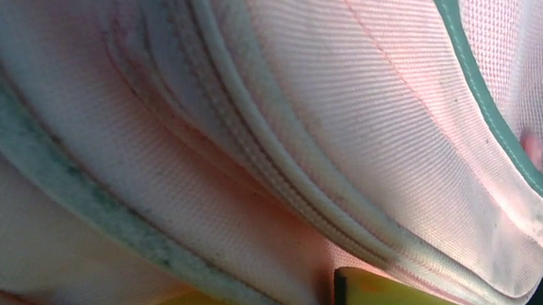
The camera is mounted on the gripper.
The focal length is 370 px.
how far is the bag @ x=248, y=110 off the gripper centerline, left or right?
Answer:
1.1 centimetres left, roughly.
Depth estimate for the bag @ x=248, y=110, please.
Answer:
I'd say 6.5 centimetres.
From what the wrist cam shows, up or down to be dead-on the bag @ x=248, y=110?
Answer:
Up, in its own frame.
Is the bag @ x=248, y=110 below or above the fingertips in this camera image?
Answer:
The bag @ x=248, y=110 appears above the fingertips in the camera image.
